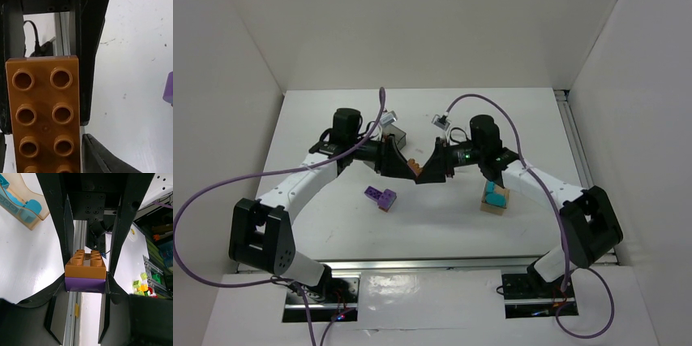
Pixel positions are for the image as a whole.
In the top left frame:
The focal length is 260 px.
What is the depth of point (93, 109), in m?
0.437
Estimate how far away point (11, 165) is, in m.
0.548
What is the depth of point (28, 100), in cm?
11.7
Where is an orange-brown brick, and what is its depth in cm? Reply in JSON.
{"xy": [42, 120], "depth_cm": 12.0}
